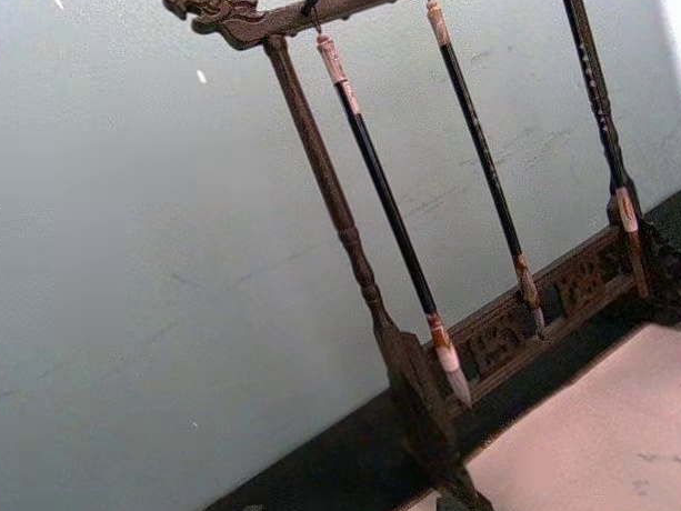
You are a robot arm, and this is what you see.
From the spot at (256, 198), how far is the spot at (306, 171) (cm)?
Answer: 5.2
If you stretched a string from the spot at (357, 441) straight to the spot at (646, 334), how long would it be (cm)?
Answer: 24.6
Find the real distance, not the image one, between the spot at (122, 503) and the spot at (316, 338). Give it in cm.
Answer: 22.4
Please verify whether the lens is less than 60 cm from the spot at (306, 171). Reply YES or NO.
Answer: YES
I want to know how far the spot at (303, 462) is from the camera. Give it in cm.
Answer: 37.6
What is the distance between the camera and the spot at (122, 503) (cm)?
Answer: 39.0
